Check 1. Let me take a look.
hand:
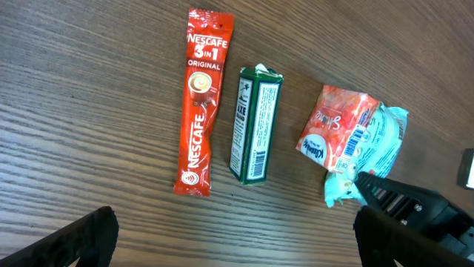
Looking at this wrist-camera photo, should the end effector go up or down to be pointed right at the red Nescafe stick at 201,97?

up

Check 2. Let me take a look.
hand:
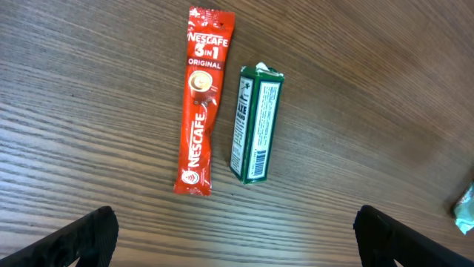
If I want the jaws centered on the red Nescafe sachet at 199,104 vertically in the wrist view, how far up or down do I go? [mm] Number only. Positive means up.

8

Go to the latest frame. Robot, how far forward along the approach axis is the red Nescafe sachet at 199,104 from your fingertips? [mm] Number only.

117

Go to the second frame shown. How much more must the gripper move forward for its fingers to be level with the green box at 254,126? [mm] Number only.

106

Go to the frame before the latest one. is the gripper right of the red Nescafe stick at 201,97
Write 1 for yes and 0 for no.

1

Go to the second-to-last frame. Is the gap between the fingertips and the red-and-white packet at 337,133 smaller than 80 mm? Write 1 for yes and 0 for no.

0

